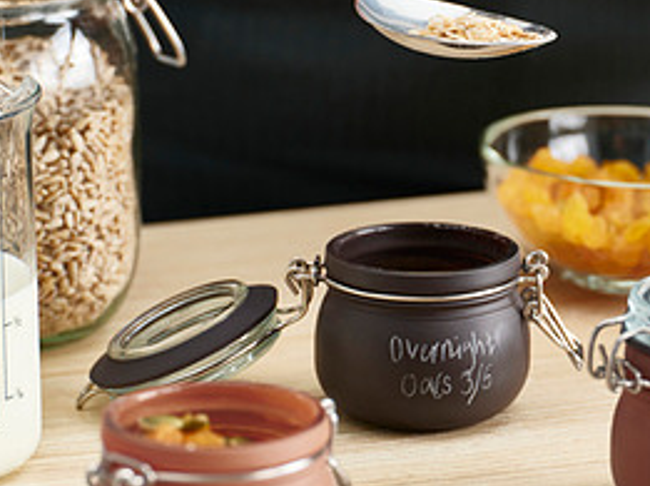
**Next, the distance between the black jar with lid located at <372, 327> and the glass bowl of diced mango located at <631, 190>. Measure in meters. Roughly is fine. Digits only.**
0.17

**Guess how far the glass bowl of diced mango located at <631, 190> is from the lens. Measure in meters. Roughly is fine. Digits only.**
1.02

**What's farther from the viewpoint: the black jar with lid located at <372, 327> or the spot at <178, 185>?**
spot at <178, 185>

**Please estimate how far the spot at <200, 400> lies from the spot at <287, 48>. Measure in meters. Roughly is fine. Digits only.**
0.44

